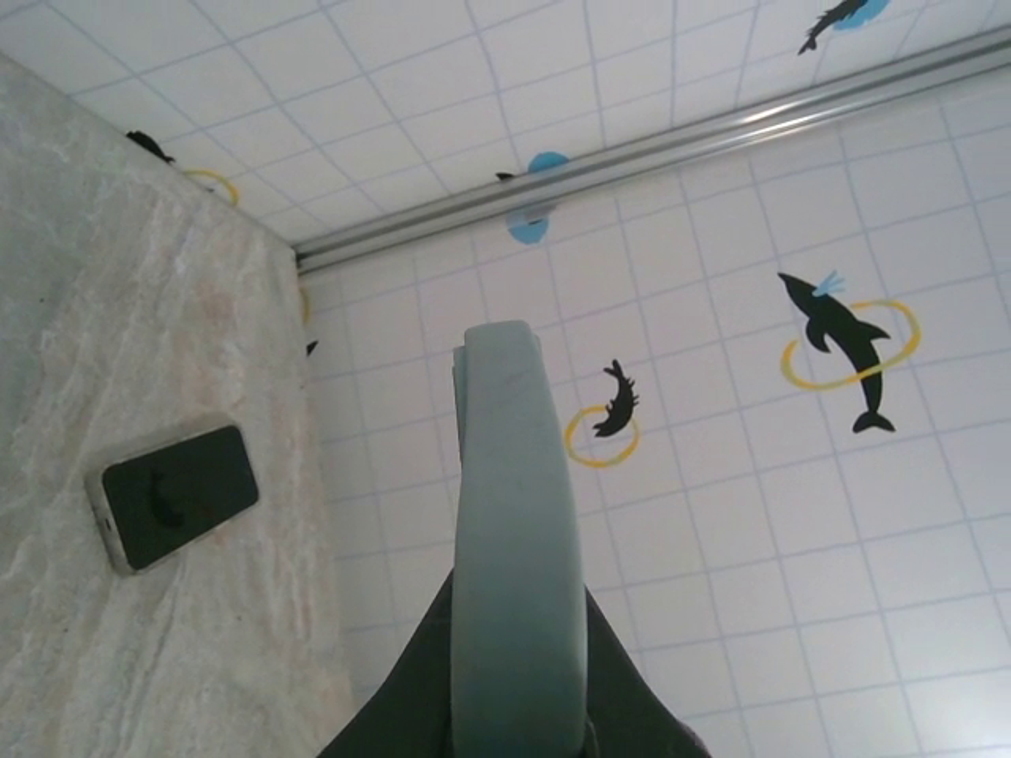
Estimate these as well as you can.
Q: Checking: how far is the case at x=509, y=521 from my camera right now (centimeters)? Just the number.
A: 7.0
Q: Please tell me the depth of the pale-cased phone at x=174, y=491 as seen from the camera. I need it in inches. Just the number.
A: 16.9
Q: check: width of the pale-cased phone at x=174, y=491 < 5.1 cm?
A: No.
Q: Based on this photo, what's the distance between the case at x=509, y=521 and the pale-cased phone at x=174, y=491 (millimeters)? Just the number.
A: 432
